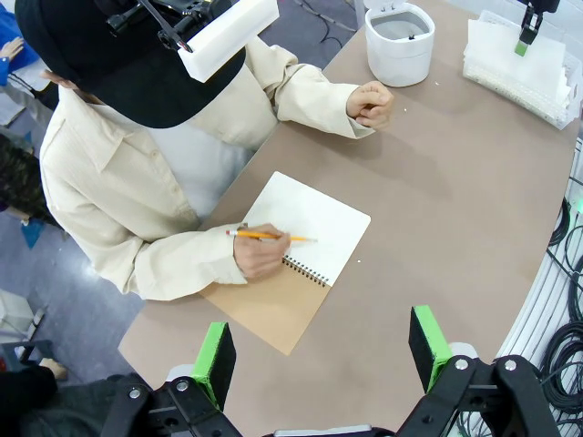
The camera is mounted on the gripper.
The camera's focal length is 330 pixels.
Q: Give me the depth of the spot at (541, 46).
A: Roughly 52.2 centimeters.
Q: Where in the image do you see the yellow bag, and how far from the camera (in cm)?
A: I can't tell, because I don't see any yellow bag.
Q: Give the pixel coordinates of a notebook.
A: (314, 223)
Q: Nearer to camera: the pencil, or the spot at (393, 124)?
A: Closer: the pencil
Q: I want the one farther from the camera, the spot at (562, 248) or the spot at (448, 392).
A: The spot at (562, 248) lies farther out.
